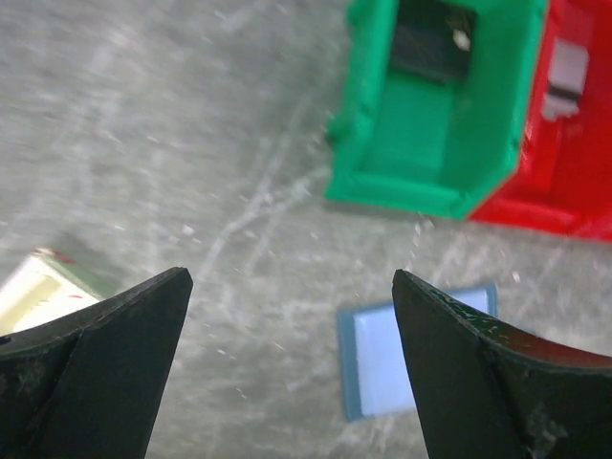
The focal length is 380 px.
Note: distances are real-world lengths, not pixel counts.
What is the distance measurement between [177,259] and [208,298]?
0.040 meters

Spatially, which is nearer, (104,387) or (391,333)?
(104,387)

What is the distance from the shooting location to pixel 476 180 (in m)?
0.286

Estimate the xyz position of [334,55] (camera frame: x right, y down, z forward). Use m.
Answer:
(0.023, -0.142, 0.300)

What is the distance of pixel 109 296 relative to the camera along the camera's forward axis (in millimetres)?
264

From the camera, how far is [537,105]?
25.7cm

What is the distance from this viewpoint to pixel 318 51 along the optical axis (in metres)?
0.297

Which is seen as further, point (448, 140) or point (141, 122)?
point (448, 140)

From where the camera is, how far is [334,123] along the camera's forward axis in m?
0.289

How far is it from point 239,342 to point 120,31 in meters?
0.250

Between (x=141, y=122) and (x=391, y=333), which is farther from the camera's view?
(x=391, y=333)

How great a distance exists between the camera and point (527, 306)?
371 mm

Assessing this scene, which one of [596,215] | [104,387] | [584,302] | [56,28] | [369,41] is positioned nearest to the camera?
[104,387]

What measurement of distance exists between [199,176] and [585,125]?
343 mm

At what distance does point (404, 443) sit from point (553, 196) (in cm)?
27.6

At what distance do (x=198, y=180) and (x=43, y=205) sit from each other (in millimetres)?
109

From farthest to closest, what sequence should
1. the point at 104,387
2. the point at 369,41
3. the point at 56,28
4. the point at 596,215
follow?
the point at 596,215 → the point at 56,28 → the point at 369,41 → the point at 104,387

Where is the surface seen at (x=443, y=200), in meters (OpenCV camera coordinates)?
(0.107, -0.025, 0.290)

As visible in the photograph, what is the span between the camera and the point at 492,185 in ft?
0.897

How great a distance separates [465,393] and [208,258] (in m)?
0.234

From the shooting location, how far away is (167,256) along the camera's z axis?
11.31 inches

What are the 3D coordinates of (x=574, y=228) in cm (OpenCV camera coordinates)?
(23.4, -0.3, 32.3)

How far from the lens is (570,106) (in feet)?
1.110
